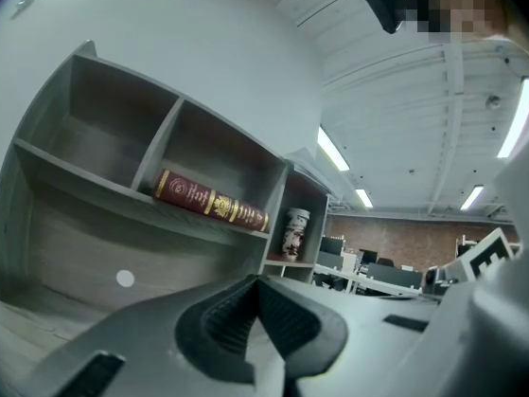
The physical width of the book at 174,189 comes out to 1.6 inches.
